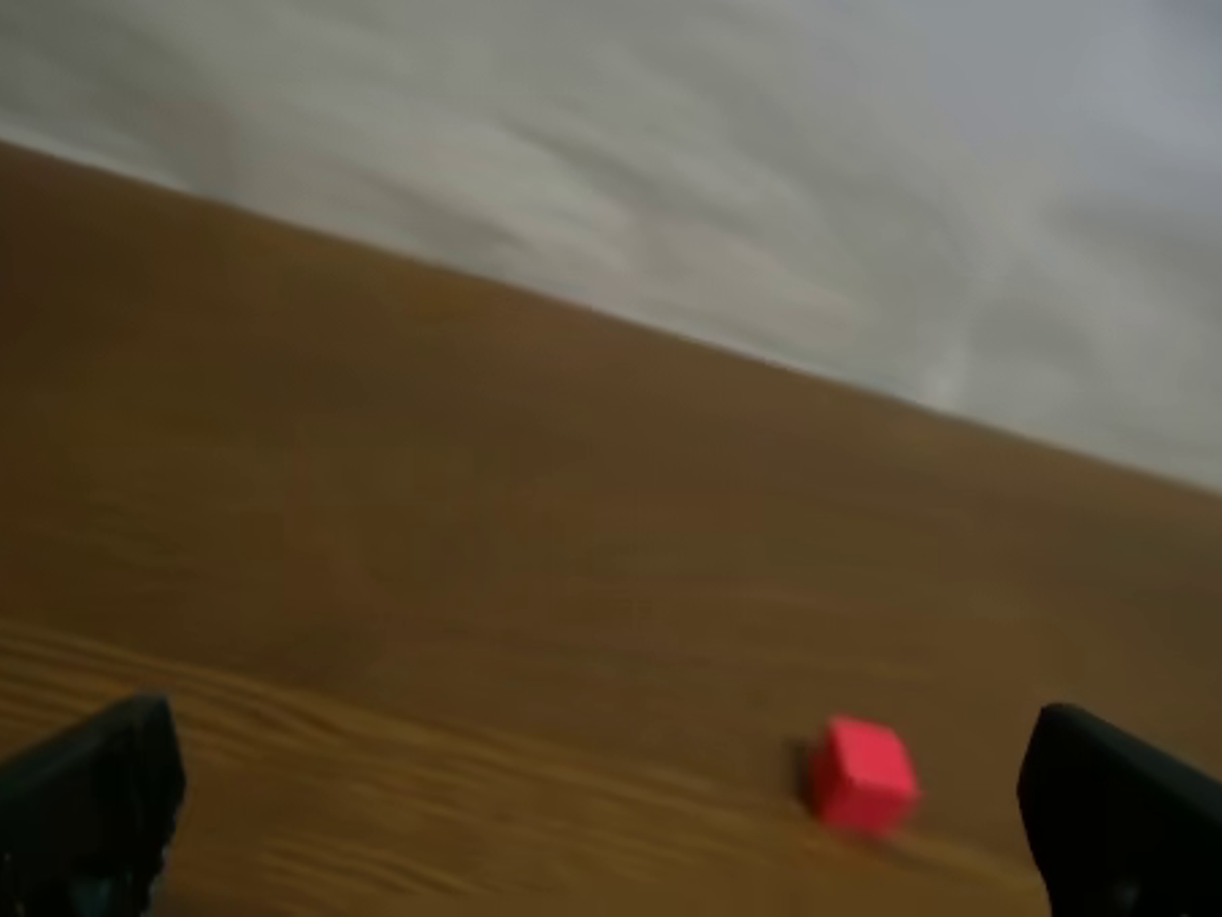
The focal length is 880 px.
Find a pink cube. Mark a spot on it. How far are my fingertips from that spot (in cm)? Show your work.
Where the fingertips would meet: pixel (593, 755), depth ≈ 9.7 cm
Pink cube: pixel (861, 774), depth ≈ 30.3 cm
Forward = object depth - fingertip depth = 30.3 - 9.7 = 20.6 cm
Right of the fingertips ≈ 9.3 cm
Down from the fingertips ≈ 8.3 cm
Straight-line distance = sqrt(forward^2 + right^2 + down^2) = sqrt(20.6^2 + 9.3^2 + 8.3^2) = 24.1 cm
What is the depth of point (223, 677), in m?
0.29
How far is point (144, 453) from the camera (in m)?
0.38
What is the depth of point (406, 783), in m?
0.28
